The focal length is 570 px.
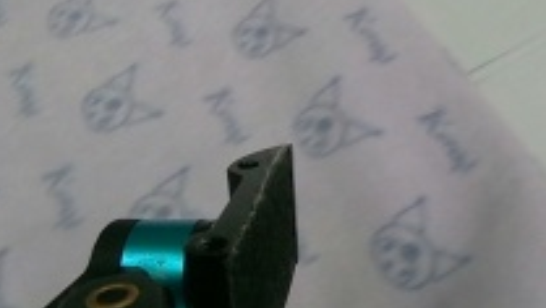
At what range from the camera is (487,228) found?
0.168m

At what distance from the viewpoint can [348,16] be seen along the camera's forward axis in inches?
8.75

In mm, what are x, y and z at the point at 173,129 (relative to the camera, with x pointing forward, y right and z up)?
(211, -34, 9)

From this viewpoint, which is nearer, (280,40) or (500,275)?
(500,275)

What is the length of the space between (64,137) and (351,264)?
11.5cm

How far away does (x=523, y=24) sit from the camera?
0.205 m

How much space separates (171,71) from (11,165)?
64mm

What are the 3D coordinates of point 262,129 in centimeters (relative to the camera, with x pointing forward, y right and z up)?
(20.3, -0.3, 0.9)

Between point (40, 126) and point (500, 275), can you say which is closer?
point (500, 275)

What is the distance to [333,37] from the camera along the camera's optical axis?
21.8cm

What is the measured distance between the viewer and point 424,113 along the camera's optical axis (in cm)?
19.3

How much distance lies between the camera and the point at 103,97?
0.735 ft

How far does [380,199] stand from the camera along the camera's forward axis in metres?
0.181

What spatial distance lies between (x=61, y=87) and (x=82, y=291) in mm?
172

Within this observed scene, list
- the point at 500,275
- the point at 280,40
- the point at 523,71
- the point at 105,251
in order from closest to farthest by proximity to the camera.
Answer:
the point at 105,251, the point at 500,275, the point at 523,71, the point at 280,40

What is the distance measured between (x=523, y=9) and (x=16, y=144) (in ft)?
0.639

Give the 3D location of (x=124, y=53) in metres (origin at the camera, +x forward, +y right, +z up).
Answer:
(0.233, -0.056, 0.039)

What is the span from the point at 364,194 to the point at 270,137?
4.0 cm

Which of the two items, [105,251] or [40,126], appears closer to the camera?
[105,251]

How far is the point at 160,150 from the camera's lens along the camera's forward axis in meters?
0.208

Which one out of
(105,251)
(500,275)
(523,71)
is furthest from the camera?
(523,71)

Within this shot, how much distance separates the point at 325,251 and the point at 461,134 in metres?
0.061

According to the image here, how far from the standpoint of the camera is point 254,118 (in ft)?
0.676
